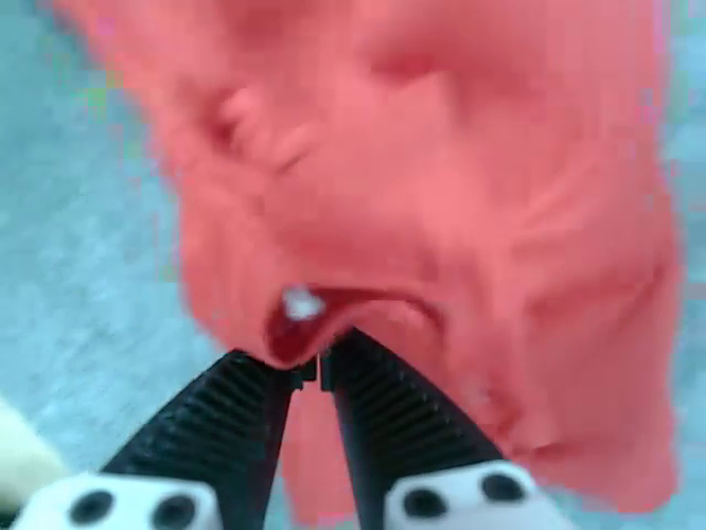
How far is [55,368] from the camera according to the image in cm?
16.6

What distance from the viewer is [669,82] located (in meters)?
0.119

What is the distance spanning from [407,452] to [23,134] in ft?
0.409

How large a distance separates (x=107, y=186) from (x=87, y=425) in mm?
92

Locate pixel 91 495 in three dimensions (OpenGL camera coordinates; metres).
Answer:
(-0.037, -0.034, -0.073)

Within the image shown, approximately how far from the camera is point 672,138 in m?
0.125

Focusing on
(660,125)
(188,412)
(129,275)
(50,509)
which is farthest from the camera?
(129,275)

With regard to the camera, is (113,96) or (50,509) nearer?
(50,509)

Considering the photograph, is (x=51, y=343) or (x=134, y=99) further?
(x=51, y=343)

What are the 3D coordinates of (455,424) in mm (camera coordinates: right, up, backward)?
(20, -31, -92)

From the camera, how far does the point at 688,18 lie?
0.116 metres

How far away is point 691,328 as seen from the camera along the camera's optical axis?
0.501 ft

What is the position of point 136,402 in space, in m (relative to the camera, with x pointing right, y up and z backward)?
(-0.072, -0.049, -0.172)

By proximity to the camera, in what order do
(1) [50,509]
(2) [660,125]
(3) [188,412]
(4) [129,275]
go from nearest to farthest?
1. (1) [50,509]
2. (3) [188,412]
3. (2) [660,125]
4. (4) [129,275]

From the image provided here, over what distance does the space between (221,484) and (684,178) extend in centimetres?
13.3

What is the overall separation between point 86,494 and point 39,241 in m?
0.097

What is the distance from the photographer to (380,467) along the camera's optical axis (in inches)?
3.31

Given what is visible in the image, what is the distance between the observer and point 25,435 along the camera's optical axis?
0.593 ft

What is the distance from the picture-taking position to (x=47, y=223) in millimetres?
143

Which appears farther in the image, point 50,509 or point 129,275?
point 129,275

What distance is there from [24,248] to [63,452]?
0.083m

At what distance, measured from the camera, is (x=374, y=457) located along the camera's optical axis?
0.283ft

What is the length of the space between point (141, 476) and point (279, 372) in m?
0.038
